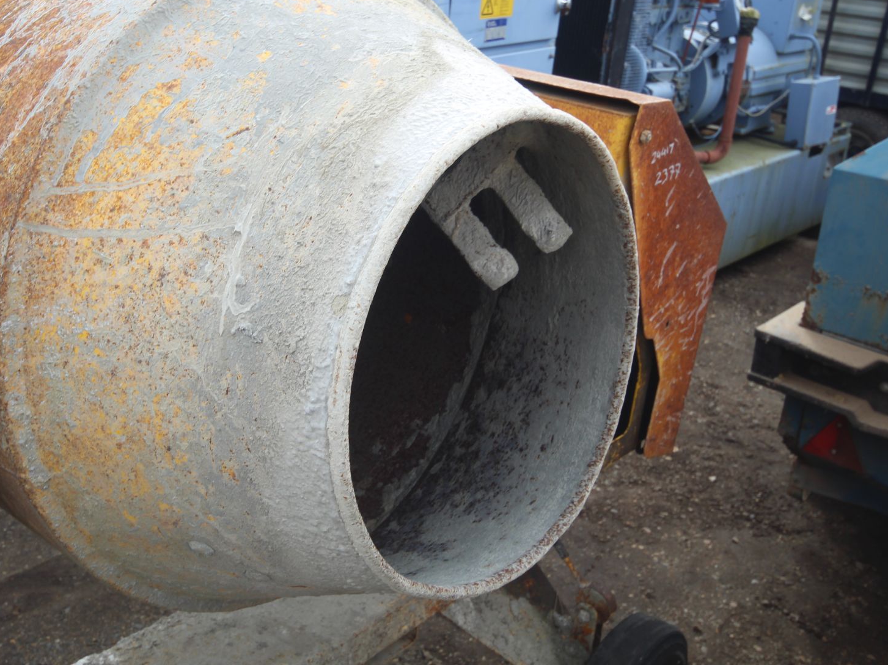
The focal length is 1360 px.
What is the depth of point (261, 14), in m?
1.525
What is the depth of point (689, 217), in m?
1.924
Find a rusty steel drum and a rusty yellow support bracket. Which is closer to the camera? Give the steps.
Rusty steel drum: at (258, 279), depth ≈ 142.0 cm
Rusty yellow support bracket: at (661, 243), depth ≈ 189.8 cm
Comparison: 142.0 < 189.8
Answer: rusty steel drum
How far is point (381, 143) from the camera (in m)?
1.432
